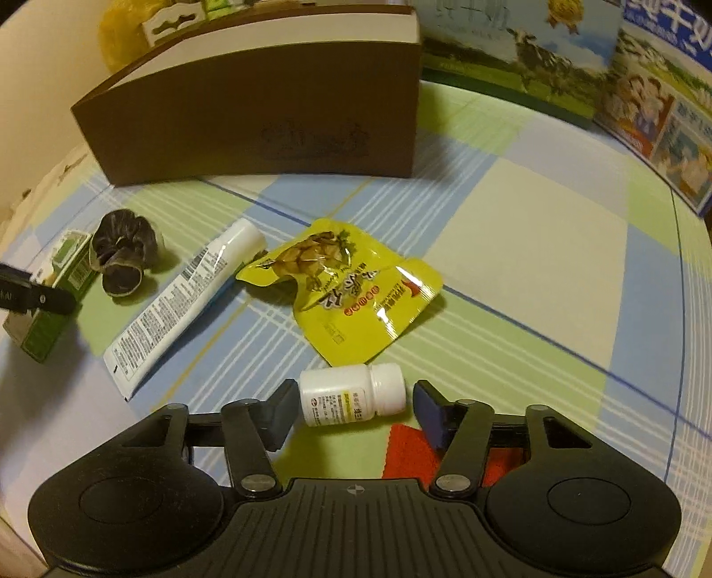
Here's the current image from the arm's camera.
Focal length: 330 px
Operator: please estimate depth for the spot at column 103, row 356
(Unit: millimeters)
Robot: Roughly 181 millimeters
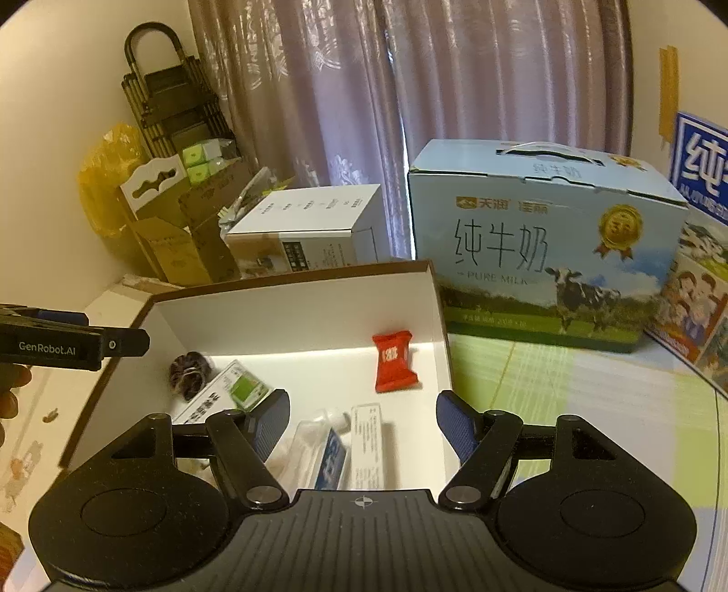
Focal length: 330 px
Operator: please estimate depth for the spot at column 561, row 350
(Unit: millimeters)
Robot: Roughly 350 millimeters
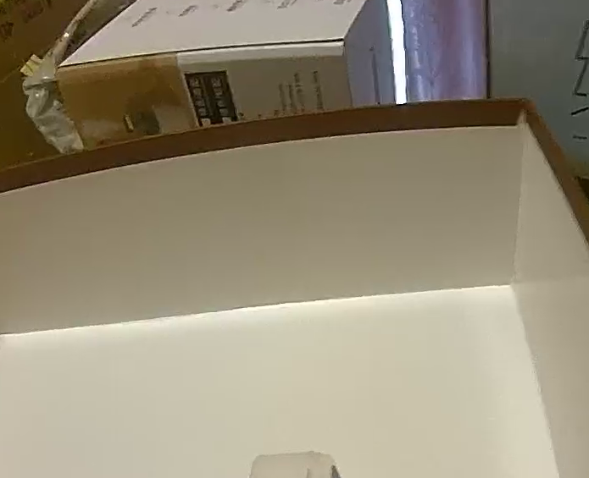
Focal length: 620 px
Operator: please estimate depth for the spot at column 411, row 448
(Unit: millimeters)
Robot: Roughly 271 millimeters
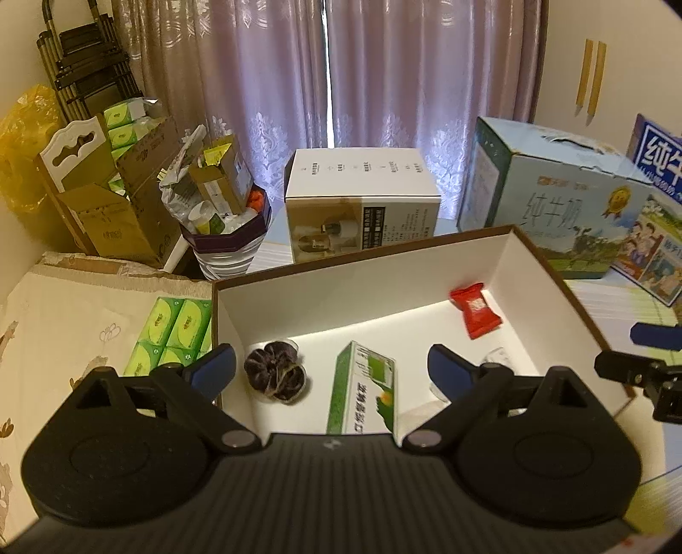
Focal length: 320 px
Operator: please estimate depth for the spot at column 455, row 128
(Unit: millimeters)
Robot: Roughly 1162 millimeters
